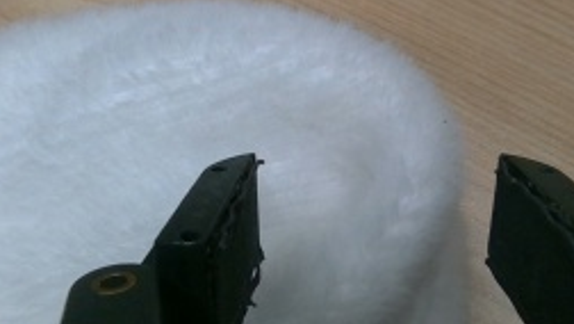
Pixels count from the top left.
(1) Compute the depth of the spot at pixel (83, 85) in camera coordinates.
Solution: 0.158 meters
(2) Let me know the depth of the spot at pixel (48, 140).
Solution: 0.157 meters
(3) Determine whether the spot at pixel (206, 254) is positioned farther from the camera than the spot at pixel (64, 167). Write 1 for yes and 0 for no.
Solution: 0
